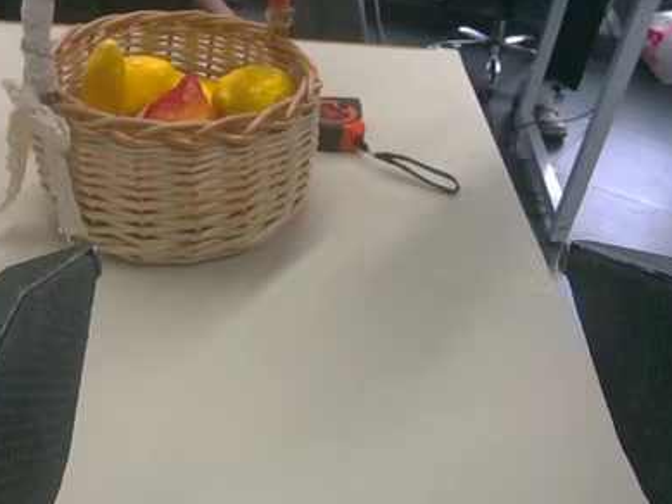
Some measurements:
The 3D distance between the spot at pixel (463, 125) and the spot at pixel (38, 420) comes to 60.7 centimeters.
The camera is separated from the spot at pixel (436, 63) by 77.5 centimeters.
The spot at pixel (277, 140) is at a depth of 40.8 centimeters.
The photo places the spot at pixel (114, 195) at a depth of 38.8 centimeters.
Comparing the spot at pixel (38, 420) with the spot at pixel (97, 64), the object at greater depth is the spot at pixel (97, 64).
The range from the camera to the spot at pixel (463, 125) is 64.5 centimeters.
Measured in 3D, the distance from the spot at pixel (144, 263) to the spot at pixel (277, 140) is 11.3 centimeters.
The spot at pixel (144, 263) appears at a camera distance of 41.8 centimeters.
